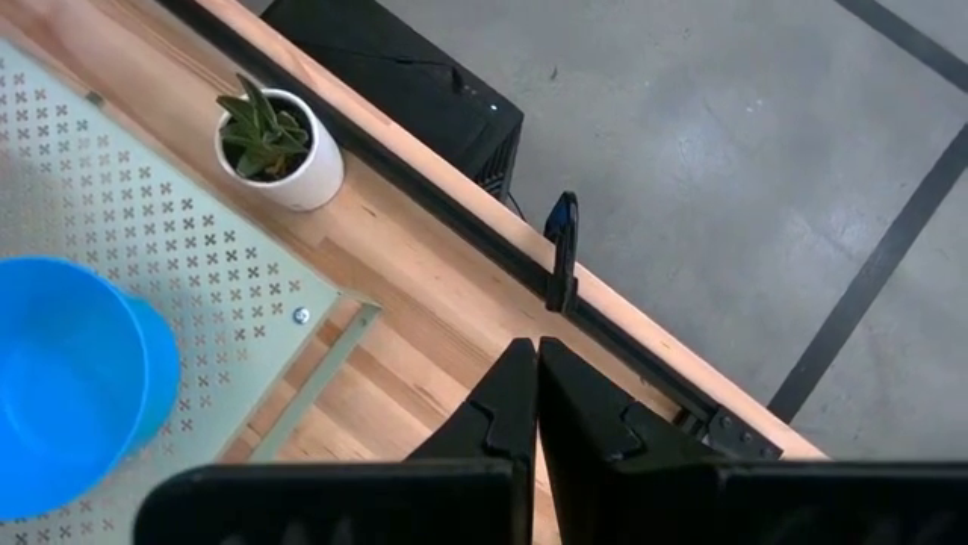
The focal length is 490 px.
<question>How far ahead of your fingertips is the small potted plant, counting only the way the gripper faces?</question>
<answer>Roughly 267 mm.</answer>
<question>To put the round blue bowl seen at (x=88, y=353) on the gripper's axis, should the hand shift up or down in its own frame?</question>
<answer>Down.</answer>
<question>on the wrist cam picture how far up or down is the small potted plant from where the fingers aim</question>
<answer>16 mm up.</answer>
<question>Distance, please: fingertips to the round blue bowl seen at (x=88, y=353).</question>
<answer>Roughly 287 mm.</answer>
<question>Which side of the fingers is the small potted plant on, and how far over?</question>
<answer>167 mm to the left.</answer>
